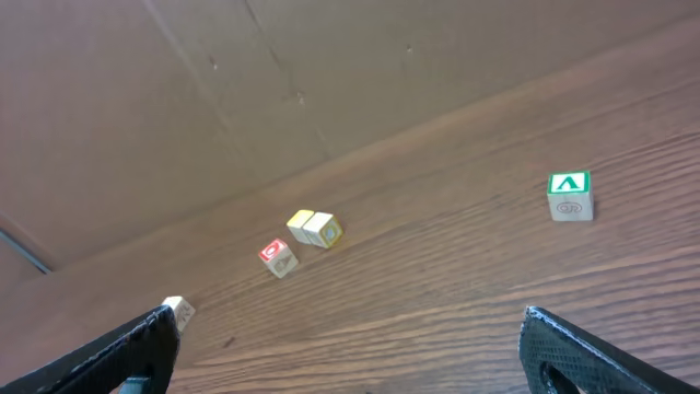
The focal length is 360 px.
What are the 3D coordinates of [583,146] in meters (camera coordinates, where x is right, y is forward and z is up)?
(0.249, 0.370, 0.052)

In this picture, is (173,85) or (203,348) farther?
(173,85)

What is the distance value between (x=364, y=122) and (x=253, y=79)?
7.85 inches

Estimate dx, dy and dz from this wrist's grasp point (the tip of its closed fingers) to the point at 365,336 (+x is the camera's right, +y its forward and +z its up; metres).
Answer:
(0.016, 0.206, -0.085)

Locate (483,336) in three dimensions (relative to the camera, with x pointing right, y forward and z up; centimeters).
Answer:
(9.9, 25.5, -10.2)

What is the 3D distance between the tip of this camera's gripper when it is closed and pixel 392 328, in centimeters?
21.8

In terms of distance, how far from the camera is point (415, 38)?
536 mm

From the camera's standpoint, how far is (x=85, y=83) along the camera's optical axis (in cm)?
62.2

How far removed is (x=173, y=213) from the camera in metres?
0.765

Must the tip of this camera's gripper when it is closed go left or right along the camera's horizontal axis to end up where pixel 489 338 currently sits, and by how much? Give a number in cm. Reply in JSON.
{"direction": "right", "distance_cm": 10.2}

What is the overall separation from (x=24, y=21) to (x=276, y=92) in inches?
16.50

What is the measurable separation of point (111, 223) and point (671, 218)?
37.44 inches

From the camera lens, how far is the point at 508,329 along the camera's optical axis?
25.1 cm

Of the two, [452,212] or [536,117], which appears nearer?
[452,212]

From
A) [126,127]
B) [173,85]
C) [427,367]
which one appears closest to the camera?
[427,367]

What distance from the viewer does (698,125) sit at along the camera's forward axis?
323mm

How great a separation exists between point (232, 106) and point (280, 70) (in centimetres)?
11.1

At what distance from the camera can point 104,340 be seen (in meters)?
0.071

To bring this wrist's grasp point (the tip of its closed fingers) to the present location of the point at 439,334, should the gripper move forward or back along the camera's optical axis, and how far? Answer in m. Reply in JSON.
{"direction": "forward", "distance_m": 0.177}

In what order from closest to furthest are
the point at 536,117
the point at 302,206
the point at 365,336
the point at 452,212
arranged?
the point at 365,336
the point at 452,212
the point at 536,117
the point at 302,206

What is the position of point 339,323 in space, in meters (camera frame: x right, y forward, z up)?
(-0.007, 0.327, -0.118)

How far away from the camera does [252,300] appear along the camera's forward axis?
41.3 cm

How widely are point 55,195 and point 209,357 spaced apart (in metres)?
0.669

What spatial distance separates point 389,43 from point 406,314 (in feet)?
1.350

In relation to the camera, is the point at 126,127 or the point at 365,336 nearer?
the point at 365,336

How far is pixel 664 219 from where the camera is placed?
264 millimetres

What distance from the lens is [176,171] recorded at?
70.3 centimetres
